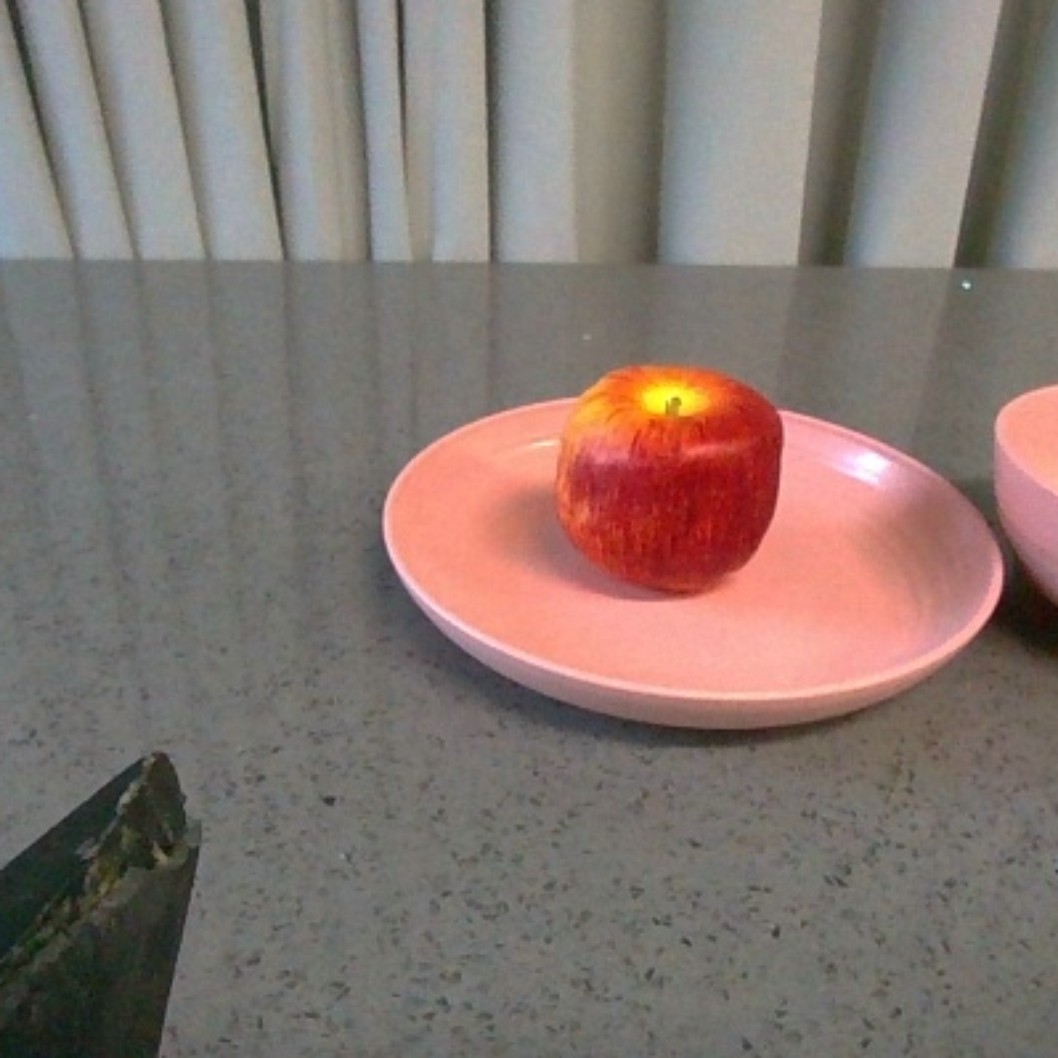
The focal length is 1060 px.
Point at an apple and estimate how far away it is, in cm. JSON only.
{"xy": [669, 449], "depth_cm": 30.8}
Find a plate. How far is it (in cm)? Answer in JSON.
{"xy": [871, 582], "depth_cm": 35.2}
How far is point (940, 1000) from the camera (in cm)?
21.8
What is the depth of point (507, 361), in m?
0.56
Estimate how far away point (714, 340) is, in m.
0.59
